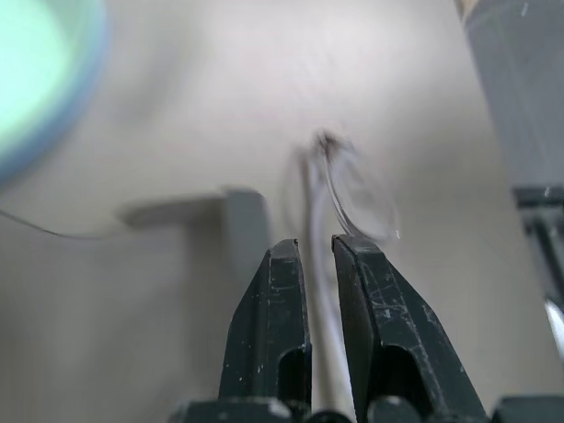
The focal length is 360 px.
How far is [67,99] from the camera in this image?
15.5cm

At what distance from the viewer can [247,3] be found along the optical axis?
0.201m

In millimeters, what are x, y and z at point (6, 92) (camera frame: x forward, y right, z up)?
(153, -118, 51)

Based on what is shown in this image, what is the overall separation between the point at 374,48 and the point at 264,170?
10.2 cm

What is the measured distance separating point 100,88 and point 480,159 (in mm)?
191

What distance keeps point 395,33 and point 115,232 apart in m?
0.187

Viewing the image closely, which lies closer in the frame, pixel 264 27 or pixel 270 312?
pixel 270 312

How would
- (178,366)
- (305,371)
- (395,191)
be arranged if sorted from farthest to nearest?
(395,191), (178,366), (305,371)

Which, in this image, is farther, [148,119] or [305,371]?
[148,119]

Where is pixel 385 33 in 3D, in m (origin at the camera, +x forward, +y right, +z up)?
(0.209, 0.061, 0.104)

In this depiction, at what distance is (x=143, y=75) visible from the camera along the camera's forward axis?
6.83 inches

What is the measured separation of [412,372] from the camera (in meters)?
0.060

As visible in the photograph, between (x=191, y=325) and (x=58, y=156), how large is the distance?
3.61 inches

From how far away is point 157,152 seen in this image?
0.161 meters

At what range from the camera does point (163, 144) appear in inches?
6.42

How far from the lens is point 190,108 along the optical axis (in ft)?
0.564

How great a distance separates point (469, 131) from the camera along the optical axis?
0.630 feet

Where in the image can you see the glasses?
(354, 189)
